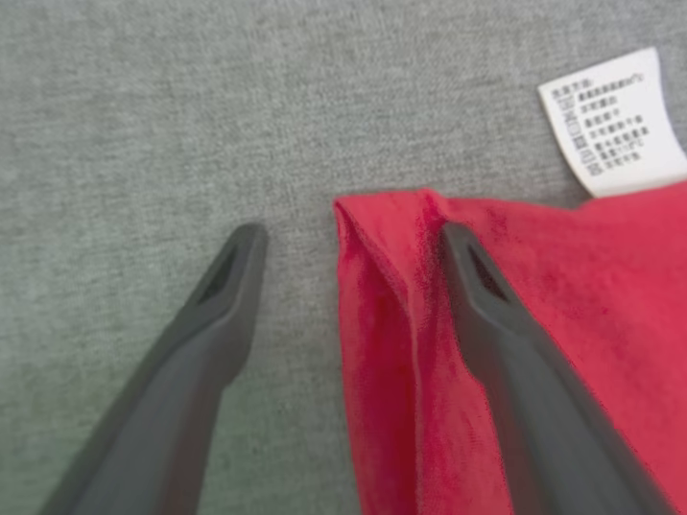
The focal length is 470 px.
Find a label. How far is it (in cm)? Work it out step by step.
Position in the image: (604, 107)
Edge pixels: (596, 66), (638, 190)
Apparent size = sqrt((638 - 596)^2 + (190 - 66)^2) = 131 px
True size: about 2.8 cm
Depth = focal length * true size / apparent size = 470 * 2.8 / 131 = 10.0 cm
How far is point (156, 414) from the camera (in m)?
0.062
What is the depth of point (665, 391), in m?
0.097
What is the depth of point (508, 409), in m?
0.070
